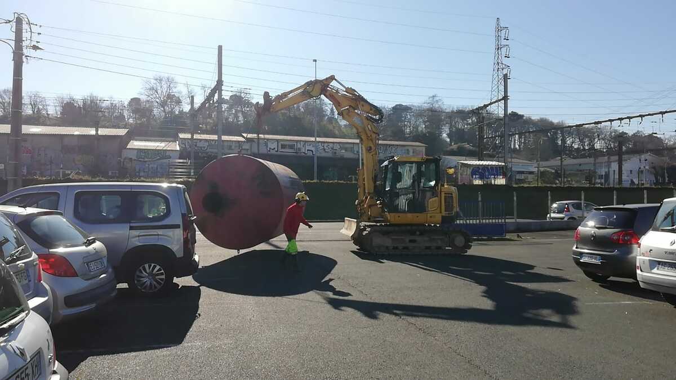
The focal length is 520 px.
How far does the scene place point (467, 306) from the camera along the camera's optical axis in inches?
332

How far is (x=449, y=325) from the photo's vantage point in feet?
23.8

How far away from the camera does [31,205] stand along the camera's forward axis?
8.59 meters

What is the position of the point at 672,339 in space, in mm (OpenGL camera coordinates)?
(4310, -1925, -6699)

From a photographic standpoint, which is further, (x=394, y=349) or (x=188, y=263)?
(x=188, y=263)

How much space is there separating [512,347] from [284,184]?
9.10 m

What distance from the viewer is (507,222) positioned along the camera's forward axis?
84.4ft

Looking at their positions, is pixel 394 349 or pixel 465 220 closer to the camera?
pixel 394 349

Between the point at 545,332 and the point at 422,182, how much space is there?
30.5ft

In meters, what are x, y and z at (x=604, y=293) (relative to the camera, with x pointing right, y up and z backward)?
(5.03, -1.95, -9.80)

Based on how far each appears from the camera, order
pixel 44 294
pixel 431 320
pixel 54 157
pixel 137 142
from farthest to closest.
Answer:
pixel 137 142 → pixel 54 157 → pixel 431 320 → pixel 44 294

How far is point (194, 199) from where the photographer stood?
13906mm

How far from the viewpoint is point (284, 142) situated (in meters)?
59.2

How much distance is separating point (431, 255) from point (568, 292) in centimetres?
596

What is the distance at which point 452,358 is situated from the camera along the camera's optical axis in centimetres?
578

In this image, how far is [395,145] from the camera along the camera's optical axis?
211ft

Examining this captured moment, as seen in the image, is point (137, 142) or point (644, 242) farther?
point (137, 142)

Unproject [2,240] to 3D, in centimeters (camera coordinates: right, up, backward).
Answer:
(-252, -38, -391)

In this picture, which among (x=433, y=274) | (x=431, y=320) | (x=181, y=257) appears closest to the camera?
(x=431, y=320)

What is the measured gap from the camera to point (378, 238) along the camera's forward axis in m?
15.3

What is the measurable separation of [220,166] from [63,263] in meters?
7.96

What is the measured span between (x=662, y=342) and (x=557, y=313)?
1.67m

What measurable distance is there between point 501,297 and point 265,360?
5.18 metres
